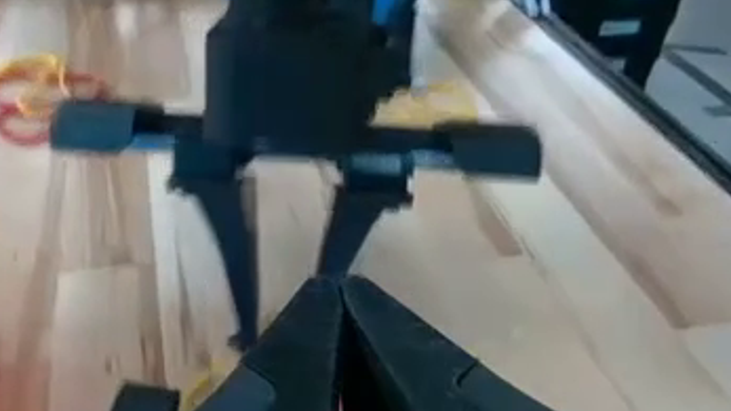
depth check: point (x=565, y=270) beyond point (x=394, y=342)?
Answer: Yes.
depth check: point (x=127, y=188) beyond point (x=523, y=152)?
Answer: Yes.
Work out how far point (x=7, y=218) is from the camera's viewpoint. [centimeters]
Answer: About 31.9 cm.
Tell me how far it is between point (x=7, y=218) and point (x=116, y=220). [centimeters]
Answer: Around 5.4 cm.
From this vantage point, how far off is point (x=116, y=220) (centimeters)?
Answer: The camera is 32.9 cm from point (x=116, y=220).
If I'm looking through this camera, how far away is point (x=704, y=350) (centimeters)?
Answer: Maybe 31.1 cm.
